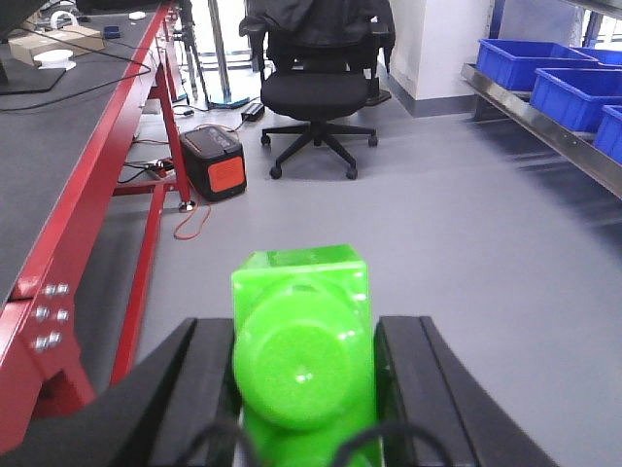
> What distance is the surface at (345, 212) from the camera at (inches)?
It's about 82.1 inches away.
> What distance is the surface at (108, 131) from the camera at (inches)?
It's about 41.5 inches away.
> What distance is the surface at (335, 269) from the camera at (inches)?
It's about 4.3 inches away.
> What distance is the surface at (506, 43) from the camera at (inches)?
It's about 95.3 inches away.
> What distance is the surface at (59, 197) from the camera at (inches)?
It's about 32.9 inches away.
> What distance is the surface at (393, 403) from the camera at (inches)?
It's about 3.5 inches away.
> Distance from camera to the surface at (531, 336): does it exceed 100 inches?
nope
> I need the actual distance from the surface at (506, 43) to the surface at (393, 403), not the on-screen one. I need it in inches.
106.2 inches
